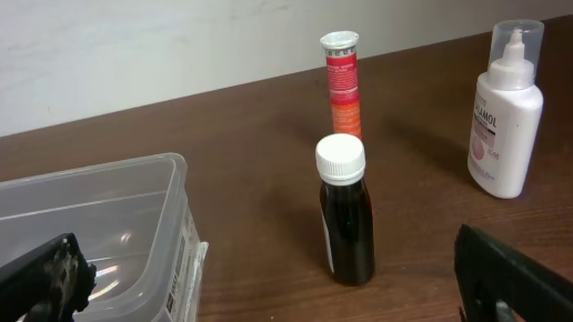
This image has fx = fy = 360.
Is the gripper's aim off the white cap at (x=339, y=148) by no more than 1.1 inches? -> no
How far ahead, along the approach direction, is the white bottle from the gripper fingers, in inches? -> 6.9
Do I correct left or right to get aligned with the white bottle? -> right
What's the along-axis gap between the gripper tips and the white cap at (x=339, y=148), in inches? -> 4.8
